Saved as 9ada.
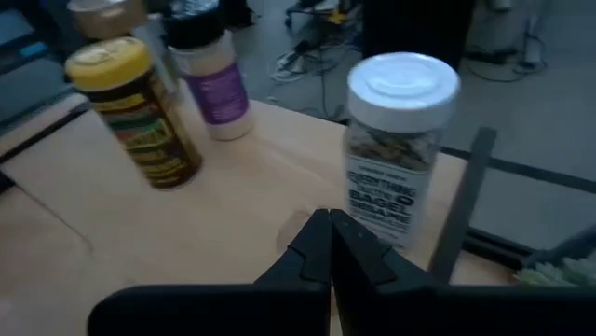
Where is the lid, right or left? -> right
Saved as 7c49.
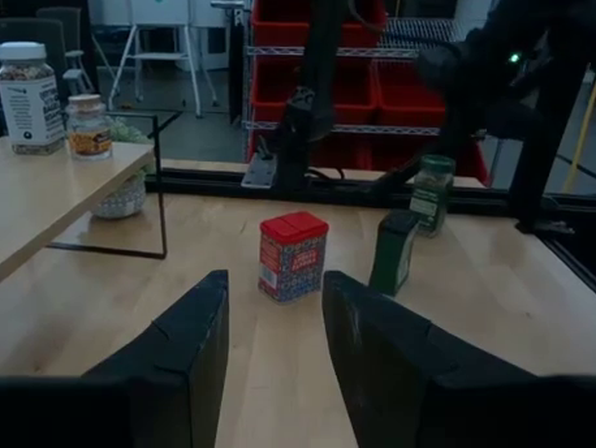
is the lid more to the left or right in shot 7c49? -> left
